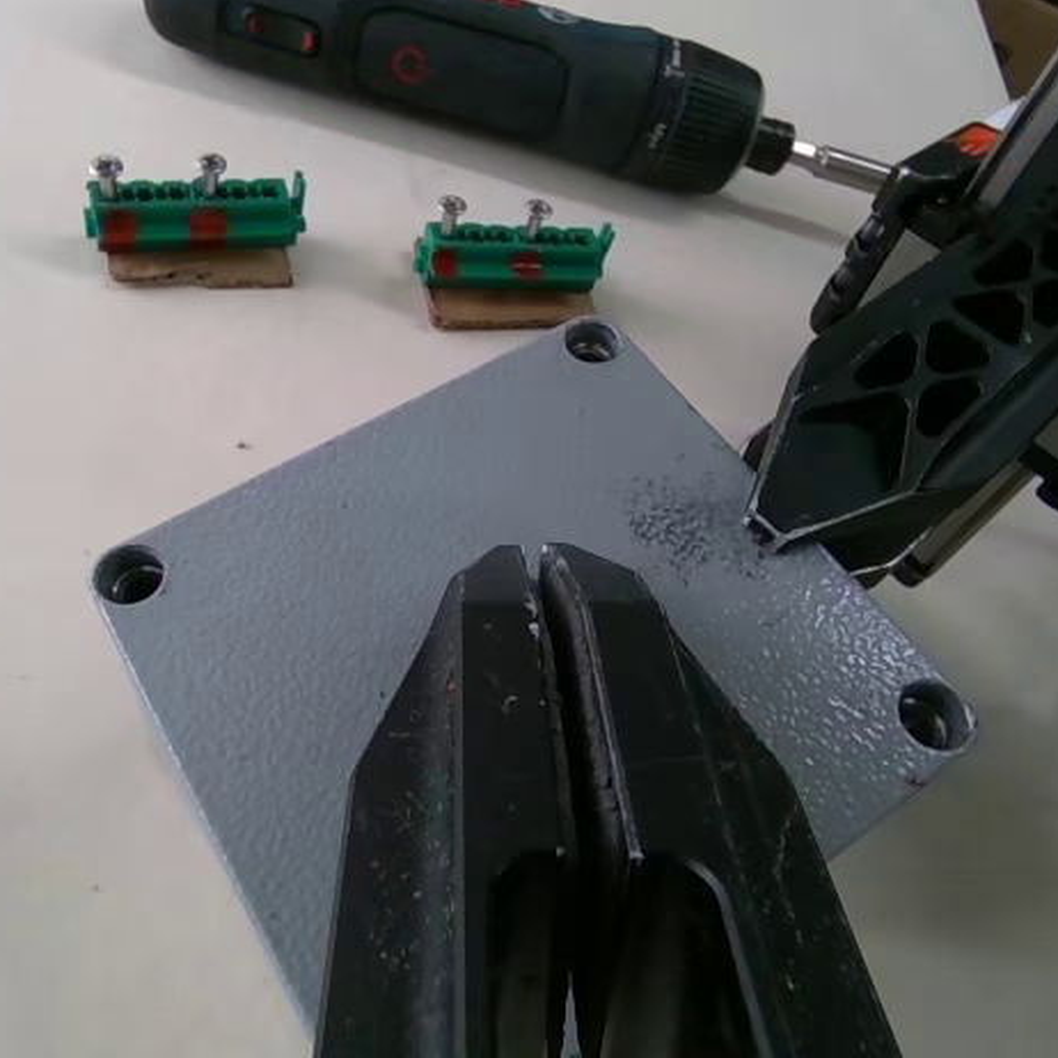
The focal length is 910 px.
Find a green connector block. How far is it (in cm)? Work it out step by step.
Position in the image: (484, 257)
Edge pixels: (415, 255), (603, 258)
Apparent span = √((603 − 415)² + (258 − 255)²) = 188 px
Physical span ≈ 4.7 cm
Depth = focal length × physical span / apparent span = 910 × 4.7 / 188 = 22.8 cm
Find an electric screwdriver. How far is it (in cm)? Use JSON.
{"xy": [642, 106], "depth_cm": 24.4}
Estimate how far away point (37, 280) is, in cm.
20.0
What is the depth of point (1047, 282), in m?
0.128
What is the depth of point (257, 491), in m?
0.115
